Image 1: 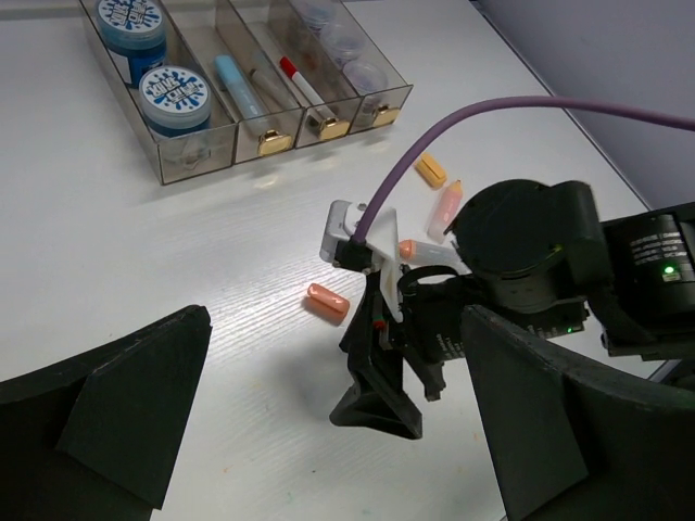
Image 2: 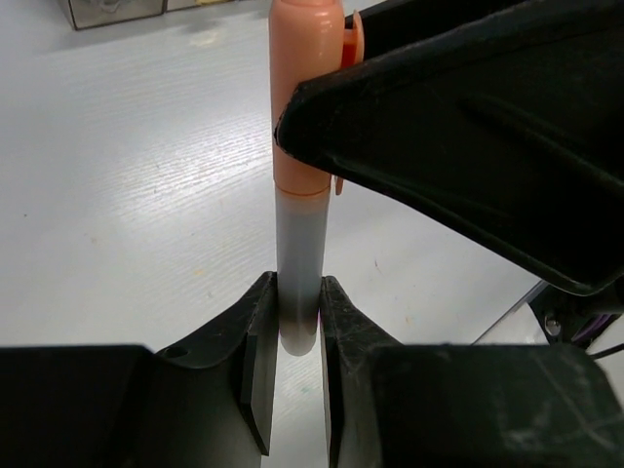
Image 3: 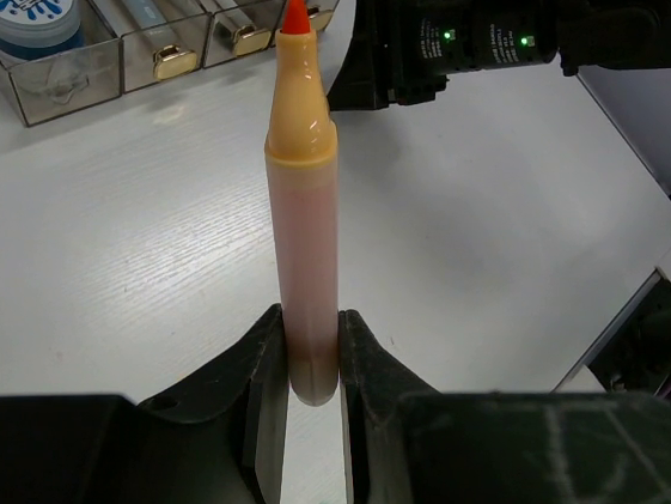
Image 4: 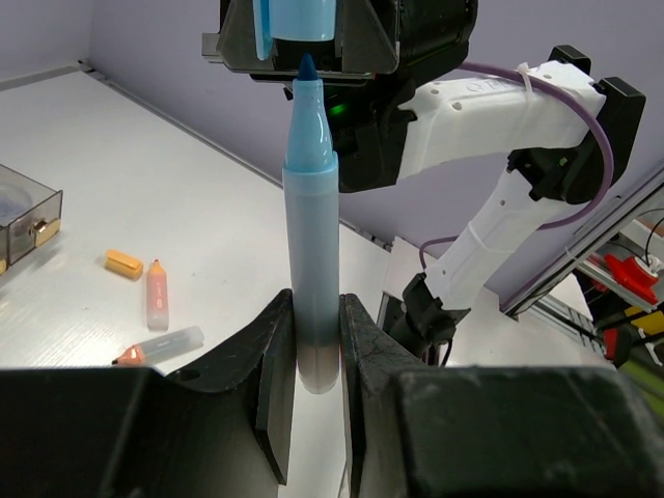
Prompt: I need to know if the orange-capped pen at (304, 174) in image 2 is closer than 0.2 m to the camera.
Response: Yes

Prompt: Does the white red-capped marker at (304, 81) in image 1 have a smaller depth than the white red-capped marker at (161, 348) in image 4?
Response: No

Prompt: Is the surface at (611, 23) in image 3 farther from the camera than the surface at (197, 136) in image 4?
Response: No

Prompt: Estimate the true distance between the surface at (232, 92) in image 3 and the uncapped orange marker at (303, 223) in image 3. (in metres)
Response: 0.380 m

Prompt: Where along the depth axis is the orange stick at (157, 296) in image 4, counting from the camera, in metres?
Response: 0.496 m

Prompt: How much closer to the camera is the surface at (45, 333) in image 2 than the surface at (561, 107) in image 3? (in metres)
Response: 0.372 m

